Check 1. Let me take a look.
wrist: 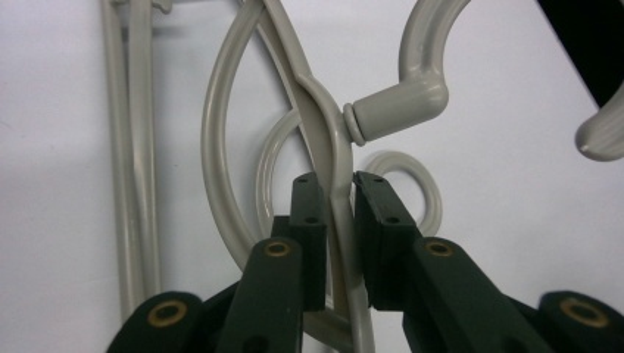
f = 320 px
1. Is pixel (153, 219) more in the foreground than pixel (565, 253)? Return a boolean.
true
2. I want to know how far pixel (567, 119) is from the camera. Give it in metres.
about 0.347 m
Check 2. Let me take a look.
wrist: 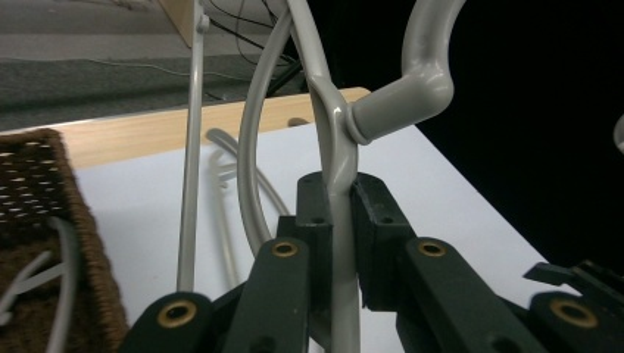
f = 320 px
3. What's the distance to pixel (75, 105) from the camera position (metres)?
about 1.228 m
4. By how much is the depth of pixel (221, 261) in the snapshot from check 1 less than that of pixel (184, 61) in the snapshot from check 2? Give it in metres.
1.436 m
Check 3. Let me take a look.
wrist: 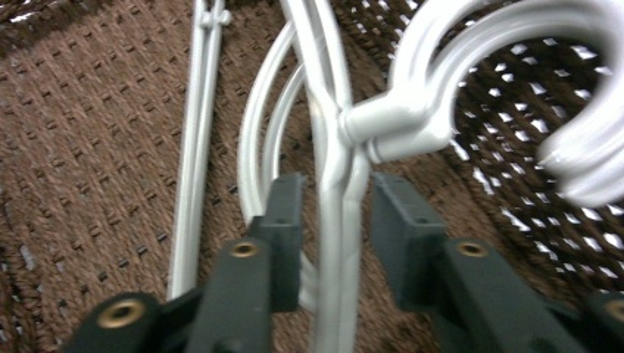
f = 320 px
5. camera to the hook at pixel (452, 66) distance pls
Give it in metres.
about 0.089 m
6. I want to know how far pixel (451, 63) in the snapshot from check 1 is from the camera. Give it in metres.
about 0.293 m
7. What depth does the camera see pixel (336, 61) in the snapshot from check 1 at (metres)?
about 0.236 m
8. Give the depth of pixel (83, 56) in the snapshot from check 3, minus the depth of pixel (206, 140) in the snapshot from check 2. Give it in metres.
-0.257 m
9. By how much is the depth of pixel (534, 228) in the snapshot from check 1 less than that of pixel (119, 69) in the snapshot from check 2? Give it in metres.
1.145 m
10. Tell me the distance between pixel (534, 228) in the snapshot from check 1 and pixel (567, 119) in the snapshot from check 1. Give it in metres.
about 0.160 m
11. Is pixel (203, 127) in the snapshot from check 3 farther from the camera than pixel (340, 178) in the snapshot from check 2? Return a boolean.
true
